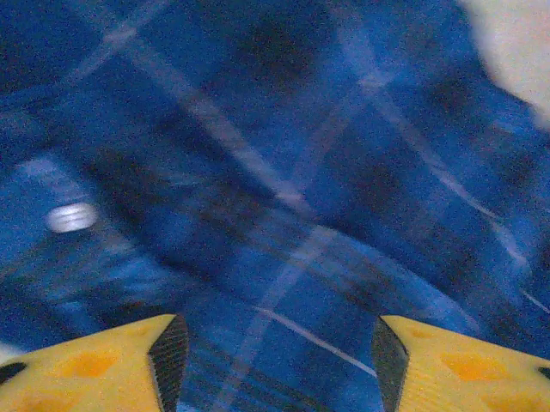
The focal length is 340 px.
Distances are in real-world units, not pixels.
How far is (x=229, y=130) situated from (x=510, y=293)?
33.9 centimetres

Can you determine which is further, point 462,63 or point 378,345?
point 462,63

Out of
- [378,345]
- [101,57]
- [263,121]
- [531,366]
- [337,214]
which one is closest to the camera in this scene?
[531,366]

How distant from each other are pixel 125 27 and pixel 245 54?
62 millimetres

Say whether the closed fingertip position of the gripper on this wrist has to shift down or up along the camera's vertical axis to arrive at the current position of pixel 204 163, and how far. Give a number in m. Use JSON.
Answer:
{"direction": "up", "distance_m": 0.053}

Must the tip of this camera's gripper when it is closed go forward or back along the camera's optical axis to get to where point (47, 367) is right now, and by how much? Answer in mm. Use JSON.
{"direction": "back", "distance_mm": 32}

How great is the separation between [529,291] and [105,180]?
430mm

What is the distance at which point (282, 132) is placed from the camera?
0.666 ft

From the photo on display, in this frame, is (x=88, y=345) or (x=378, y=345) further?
(x=378, y=345)

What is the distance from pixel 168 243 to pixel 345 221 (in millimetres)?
126

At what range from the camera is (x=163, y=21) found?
0.172 metres

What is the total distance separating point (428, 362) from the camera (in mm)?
65

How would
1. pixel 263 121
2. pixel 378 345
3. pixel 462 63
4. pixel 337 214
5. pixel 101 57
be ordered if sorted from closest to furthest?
pixel 378 345
pixel 101 57
pixel 263 121
pixel 337 214
pixel 462 63

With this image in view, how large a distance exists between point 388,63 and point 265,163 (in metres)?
0.123

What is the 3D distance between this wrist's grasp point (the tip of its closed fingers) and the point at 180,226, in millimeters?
101

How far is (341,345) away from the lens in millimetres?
247

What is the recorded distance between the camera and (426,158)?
0.275 meters

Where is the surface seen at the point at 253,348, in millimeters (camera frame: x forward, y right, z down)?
(214, -14, 91)

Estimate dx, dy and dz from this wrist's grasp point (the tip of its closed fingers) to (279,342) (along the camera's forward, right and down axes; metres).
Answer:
(0.130, 0.002, 0.062)

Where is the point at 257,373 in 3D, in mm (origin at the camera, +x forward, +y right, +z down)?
(216, -11, 108)

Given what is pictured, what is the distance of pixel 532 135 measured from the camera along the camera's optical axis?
311 mm

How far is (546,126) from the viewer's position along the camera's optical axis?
0.333m

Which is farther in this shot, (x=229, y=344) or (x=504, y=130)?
(x=504, y=130)

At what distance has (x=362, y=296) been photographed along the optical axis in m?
0.257

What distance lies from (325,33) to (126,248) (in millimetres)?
171

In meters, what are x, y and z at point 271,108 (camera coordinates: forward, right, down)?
(0.197, -0.002, -0.057)

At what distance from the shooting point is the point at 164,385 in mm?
81
